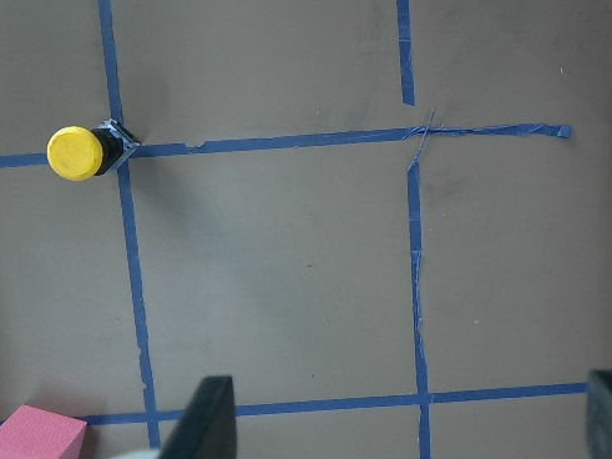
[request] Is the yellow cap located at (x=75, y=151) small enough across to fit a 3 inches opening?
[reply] yep
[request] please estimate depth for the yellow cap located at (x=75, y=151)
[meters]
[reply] Somewhere near 0.405 meters.
